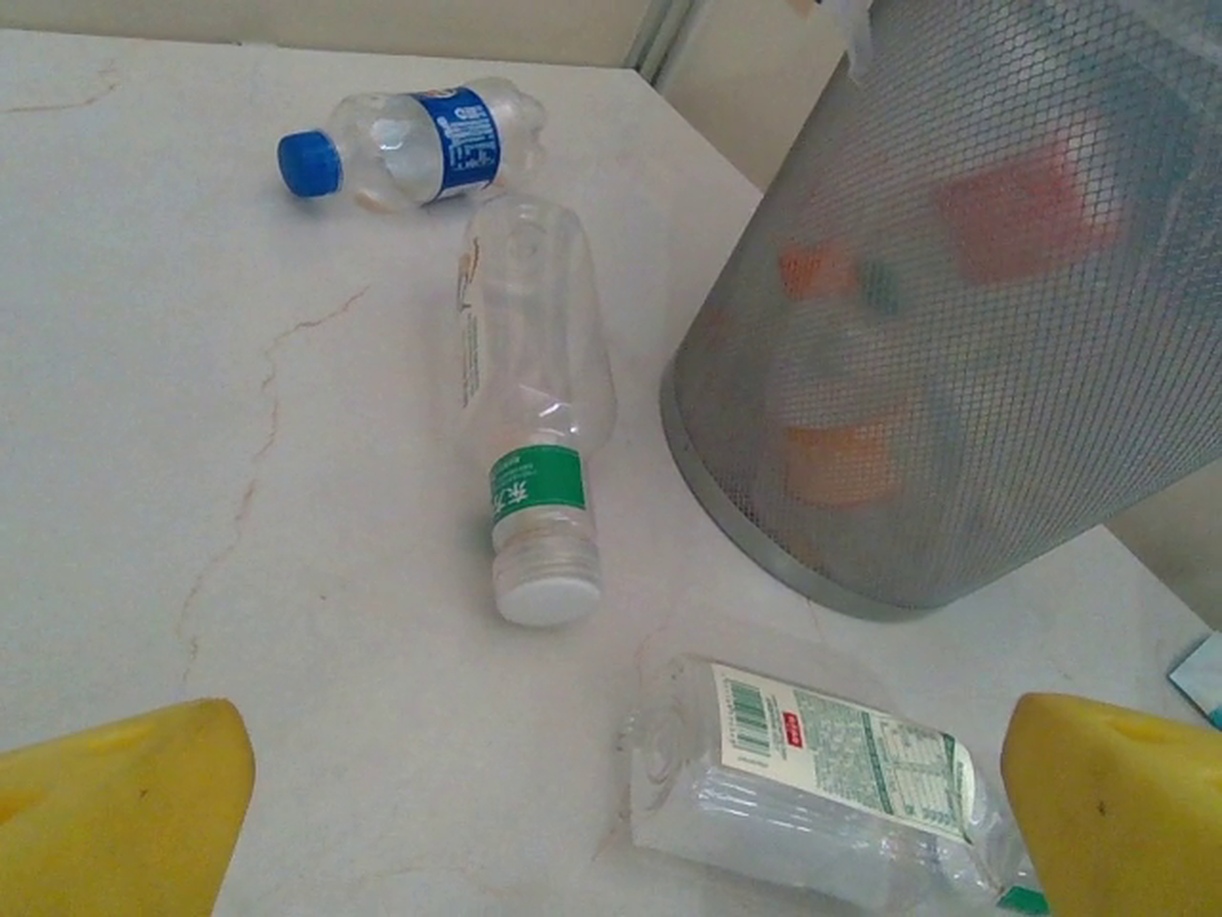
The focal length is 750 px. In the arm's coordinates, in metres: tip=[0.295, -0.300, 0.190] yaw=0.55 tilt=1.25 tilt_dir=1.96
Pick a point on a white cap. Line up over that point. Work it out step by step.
White cap: at (548, 600)
Where the gripper would land: below the image
Gap right in the image ≈ 0.037 m
Gap up in the image ≈ 0.111 m
Image right, in the arm's axes = (cos(yaw), sin(yaw)) = (cos(0.55), sin(0.55)) = (0.853, 0.523)
Image up, in the arm's axes = (-sin(yaw), cos(yaw)) = (-0.523, 0.853)
Move = gap right × image right + gap up × image up = 0.037 × (0.853, 0.523) + 0.111 × (-0.523, 0.853) = (-0.026, 0.114) m
New position = tip + move = (0.295, -0.300) + (-0.026, 0.114) = (0.269, -0.186) m
Length of the move = √((-0.026)² + 0.114²) = 0.117 m
Lined up before the move (within 0.02 m)? 0.117 ≥ 0.02, so no
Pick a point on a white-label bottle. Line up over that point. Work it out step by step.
White-label bottle: at (821, 774)
Where the gripper would land: below the image
Gap right in the image ≈ 0.122 m
Gap up in the image ≈ 0.052 m
Image right, in the arm's axes = (cos(yaw), sin(yaw)) = (cos(0.55), sin(0.55)) = (0.853, 0.523)
Image up, in the arm's axes = (-sin(yaw), cos(yaw)) = (-0.523, 0.853)
Move = gap right × image right + gap up × image up = 0.122 × (0.853, 0.523) + 0.052 × (-0.523, 0.853) = (0.077, 0.108) m
New position = tip + move = (0.295, -0.300) + (0.077, 0.108) = (0.372, -0.192) m
Length of the move = √(0.077² + 0.108²) = 0.133 m
Lined up before the move (within 0.02 m)? 0.133 ≥ 0.02, so no
